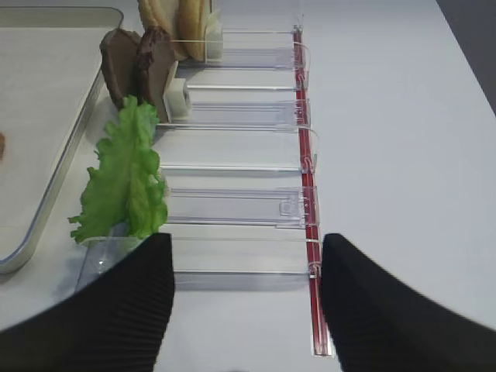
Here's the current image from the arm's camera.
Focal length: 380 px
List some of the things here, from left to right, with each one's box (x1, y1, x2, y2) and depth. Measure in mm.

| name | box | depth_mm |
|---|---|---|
| white metal tray | [0, 7, 122, 273] | 470 |
| green lettuce leaf | [69, 96, 168, 243] | 274 |
| bread bun slice | [138, 0, 188, 60] | 398 |
| bread bun slice | [178, 0, 211, 61] | 407 |

